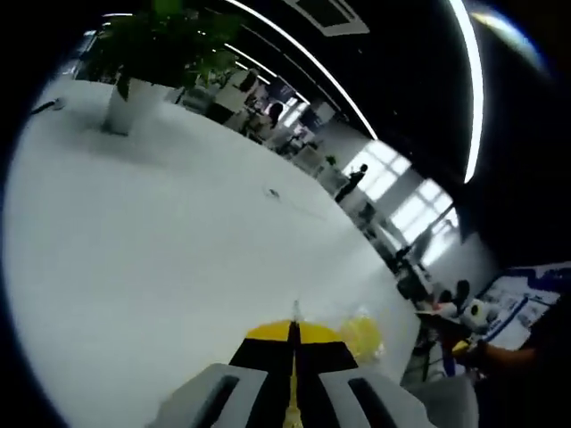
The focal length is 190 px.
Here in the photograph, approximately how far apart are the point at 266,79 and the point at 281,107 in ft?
12.51

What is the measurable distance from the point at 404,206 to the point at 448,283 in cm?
221.4

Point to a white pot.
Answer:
(125, 109)

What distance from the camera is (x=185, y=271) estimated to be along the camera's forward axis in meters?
0.19

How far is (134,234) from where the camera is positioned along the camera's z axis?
160mm

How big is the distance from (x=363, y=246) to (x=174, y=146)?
33.09 inches

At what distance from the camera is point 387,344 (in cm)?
35.3

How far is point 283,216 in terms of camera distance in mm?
480

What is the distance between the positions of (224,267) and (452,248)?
4670 millimetres

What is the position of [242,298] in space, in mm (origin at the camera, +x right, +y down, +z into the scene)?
(-66, 83, 219)

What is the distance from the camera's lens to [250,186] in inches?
18.68

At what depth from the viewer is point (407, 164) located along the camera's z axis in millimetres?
4256

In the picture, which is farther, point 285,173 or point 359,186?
point 359,186

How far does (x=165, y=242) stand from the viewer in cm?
19.0

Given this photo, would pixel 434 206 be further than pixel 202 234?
Yes

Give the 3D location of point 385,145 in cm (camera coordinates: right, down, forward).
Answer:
(264.8, -251.0, 466.6)

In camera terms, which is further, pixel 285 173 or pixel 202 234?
pixel 285 173

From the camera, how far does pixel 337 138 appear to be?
18.398 feet
